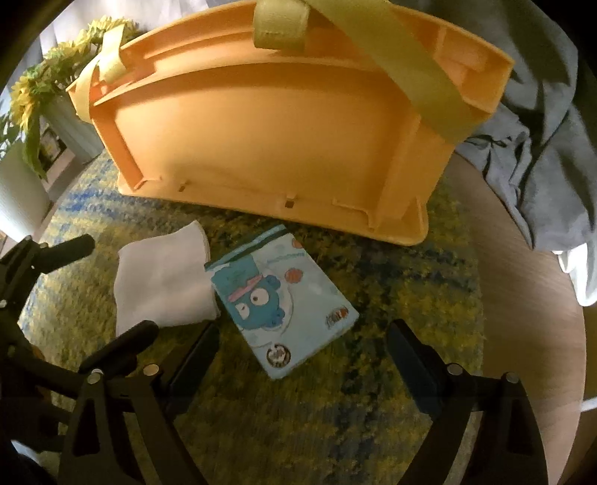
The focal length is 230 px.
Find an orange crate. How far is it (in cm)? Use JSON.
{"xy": [312, 135], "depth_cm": 10.7}
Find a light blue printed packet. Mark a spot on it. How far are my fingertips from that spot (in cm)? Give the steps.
Where the fingertips would meet: at (303, 319), depth ≈ 12.9 cm
Light blue printed packet: at (287, 309), depth ≈ 10.3 cm
Ahead = object depth - fingertip depth = 10.3 - 12.9 = -2.6 cm
Right of the fingertips ≈ -0.8 cm
Down from the fingertips ≈ -1.2 cm
Distance = √(ahead² + right² + down²) = √((-2.6)² + (-0.8)² + (-1.2)²) = 3.0 cm
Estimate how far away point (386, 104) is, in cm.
7.9
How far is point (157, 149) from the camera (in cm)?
13.7
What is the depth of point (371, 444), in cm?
9.0
